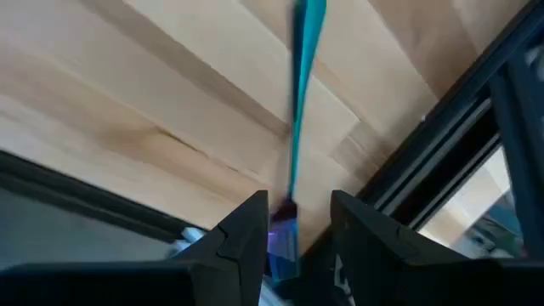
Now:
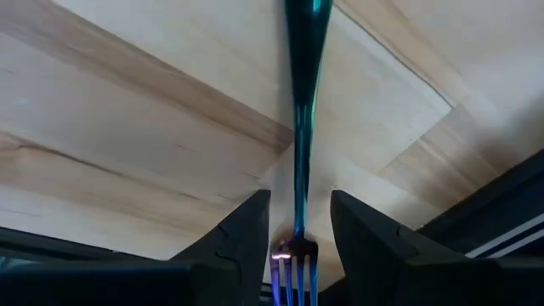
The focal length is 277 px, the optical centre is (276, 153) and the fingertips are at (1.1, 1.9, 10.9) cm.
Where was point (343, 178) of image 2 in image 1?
[313, 158]
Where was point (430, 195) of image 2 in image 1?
[356, 172]
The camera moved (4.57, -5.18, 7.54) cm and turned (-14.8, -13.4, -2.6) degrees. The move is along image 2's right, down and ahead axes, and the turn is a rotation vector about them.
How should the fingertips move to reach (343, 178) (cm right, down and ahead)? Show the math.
Same point in image 1: (313, 158)
Lens distortion: small
With the camera's turn undone = (313, 158) rotated by (14.8, 13.4, 2.6) degrees = (386, 86)
Disparity in y = 86 - 178 = -92 px
Pixels from centre = 86 - 153 = -67 px
Depth = (focal length × move down - pixels from centre × move ahead) / disparity = (277 × (-5.18) - (-67) × 7.54) / (-92) = (-1434.86 - (-505.18)) / (-92) = -929.68 / (-92) = 10.1 cm
Right of the camera = (x - centre x) × depth / focal length = (343 - 276) × 10.1 / 277 = 2.4 cm
Down from the camera = (y - centre y) × depth / focal length = (178 - 153) × 10.1 / 277 = 0.9 cm
Offset = (right, down, depth) - fingertips = (2.4, 0.9, 10.1) - (1.1, 1.9, 10.9) = (1.3, -1.0, -0.8) cm
Would closing now pinch that exact spot? maybe
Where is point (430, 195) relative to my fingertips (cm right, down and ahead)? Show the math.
Same point in image 1: (356, 172)
Lens distortion: small
With the camera's turn undone = (356, 172) rotated by (14.8, 13.4, 2.6) degrees = (436, 103)
Disparity in y = 103 - 195 = -92 px
Pixels from centre = 103 - 153 = -50 px
Depth = (focal length × move down - pixels from centre × move ahead) / disparity = (277 × (-5.18) - (-50) × 7.54) / (-92) = (-1434.86 - (-377)) / (-92) = -1057.86 / (-92) = 11.5 cm
Right of the camera = (x - centre x) × depth / focal length = (430 - 276) × 11.5 / 277 = 6.4 cm
Down from the camera = (y - centre y) × depth / focal length = (195 - 153) × 11.5 / 277 = 1.7 cm
Offset = (right, down, depth) - fingertips = (6.4, 1.7, 11.5) - (1.1, 1.9, 10.9) = (5.3, -0.2, 0.6) cm
Would closing now pinch that exact spot? no
